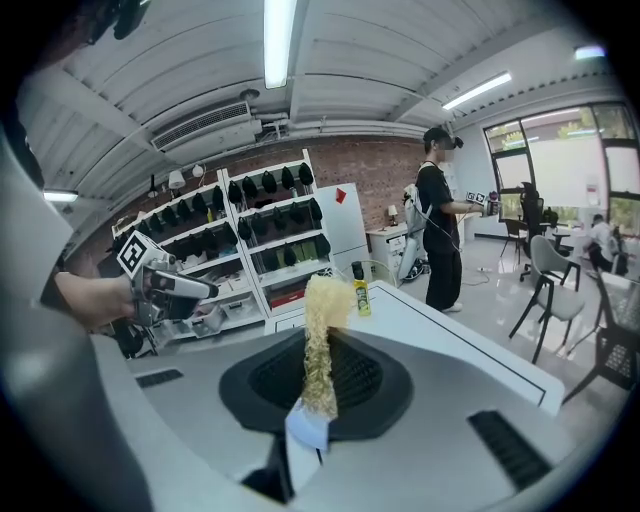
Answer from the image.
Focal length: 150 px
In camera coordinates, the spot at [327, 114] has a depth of 2.049 m.
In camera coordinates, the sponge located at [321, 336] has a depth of 0.093 m.
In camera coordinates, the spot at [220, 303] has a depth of 1.711 m.
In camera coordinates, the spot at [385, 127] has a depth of 2.117 m.
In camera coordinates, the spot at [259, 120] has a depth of 1.494 m.
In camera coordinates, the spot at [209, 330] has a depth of 1.540 m.
